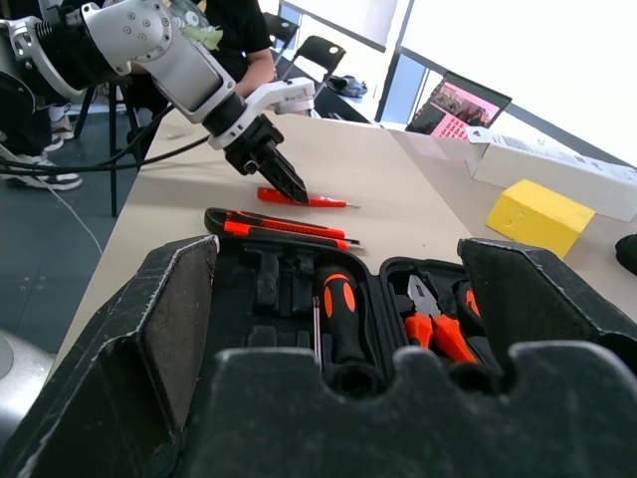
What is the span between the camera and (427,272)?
345 mm

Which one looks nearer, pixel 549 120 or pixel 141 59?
pixel 141 59

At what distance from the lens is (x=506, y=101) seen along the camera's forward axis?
3.111ft

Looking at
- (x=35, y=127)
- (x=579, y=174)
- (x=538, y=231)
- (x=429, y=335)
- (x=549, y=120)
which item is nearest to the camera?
(x=429, y=335)

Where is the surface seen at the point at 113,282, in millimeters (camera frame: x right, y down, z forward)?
(-152, 35, 297)

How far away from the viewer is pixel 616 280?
0.465 meters

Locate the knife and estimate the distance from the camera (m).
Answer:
[284,228], 0.384 m

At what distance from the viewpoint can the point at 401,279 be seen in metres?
0.347

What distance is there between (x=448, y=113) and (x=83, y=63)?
1.002 meters

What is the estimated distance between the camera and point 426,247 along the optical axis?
434 millimetres

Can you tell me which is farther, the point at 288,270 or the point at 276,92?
the point at 276,92

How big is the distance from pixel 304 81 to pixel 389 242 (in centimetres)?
18.9

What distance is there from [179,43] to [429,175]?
409 millimetres

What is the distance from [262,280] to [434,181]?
15.27 inches

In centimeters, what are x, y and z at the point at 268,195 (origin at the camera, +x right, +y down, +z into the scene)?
(-5.2, -4.5, 43.9)

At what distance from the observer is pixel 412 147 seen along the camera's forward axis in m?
0.710

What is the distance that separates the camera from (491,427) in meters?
0.042

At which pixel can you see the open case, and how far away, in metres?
[338,309], 0.285 metres

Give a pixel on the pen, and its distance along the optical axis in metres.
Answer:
(324, 202), 0.455 metres

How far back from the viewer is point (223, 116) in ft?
1.243
